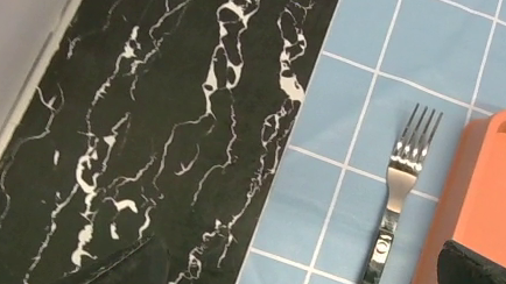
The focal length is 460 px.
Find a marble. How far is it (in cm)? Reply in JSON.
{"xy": [154, 129], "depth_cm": 33.8}
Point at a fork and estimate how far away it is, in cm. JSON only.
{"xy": [410, 148], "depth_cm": 35.2}
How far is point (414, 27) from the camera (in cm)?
37.1
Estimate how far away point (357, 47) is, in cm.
36.4
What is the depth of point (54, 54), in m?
0.341
